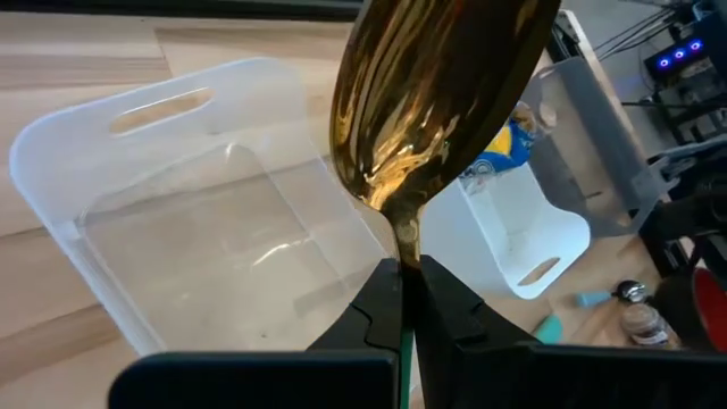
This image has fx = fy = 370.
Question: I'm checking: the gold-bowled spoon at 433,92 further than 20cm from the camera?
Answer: No.

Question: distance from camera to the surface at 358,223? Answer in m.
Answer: 0.304m.

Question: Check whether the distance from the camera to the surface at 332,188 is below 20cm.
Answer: No.

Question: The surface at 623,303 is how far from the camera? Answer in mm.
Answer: 472mm.

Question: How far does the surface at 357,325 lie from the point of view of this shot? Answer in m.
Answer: 0.066m.

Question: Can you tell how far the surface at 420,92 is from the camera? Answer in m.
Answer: 0.089m.

